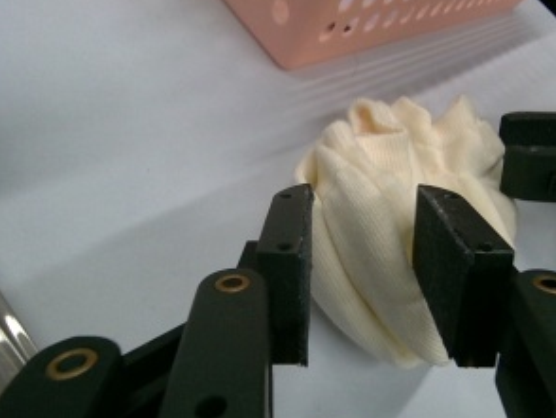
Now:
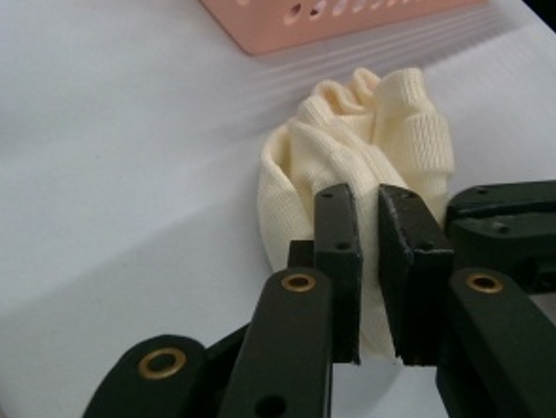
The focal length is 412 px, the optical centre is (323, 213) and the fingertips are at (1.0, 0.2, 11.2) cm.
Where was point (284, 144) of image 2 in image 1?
[313, 164]
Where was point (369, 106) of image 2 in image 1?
[404, 124]
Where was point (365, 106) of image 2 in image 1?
[400, 124]
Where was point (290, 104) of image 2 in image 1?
[321, 120]
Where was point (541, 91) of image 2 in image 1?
out of view
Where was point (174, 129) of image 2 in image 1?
[215, 144]
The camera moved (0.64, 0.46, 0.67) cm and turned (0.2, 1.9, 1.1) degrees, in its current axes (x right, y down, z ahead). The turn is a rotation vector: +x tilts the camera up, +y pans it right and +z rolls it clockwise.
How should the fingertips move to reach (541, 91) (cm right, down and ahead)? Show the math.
Same point in image 1: out of view, so can't triangulate
Estimated depth: about 29.4 cm
Right of the camera: about 15.7 cm
Down from the camera: about -8.8 cm
Offset = (right, down, depth) - fingertips = (15.7, -8.8, 29.4) - (1.0, 0.2, 11.2) = (14.7, -9.0, 18.2) cm
Between the fingers? no
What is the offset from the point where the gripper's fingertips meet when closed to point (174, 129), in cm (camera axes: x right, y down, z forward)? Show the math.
Same point in image 1: (215, 144)
Lens distortion: small
Without the rotation = (215, 144) rotated by (-0.2, -1.9, -1.1) degrees = (199, 147)
Shift in x = 199 - 174 = 25 px
Pixels from centre = 199 - 323 = -124 px
Depth = (focal length * move right - pixels from centre * move ahead) / shift = (412 * 0.64 - (-124) * 0.67) / 25 = (263.68 - (-83.08)) / 25 = 346.76 / 25 = 13.9 cm
Right of the camera = (x - centre x) * depth / focal length = (174 - 323) * 13.9 / 412 = -5.0 cm
Down from the camera = (y - centre y) * depth / focal length = (129 - 213) * 13.9 / 412 = -2.8 cm
Offset = (right, down, depth) - fingertips = (-5.0, -2.8, 13.9) - (1.0, 0.2, 11.2) = (-6.0, -3.0, 2.7) cm
Between the fingers? no
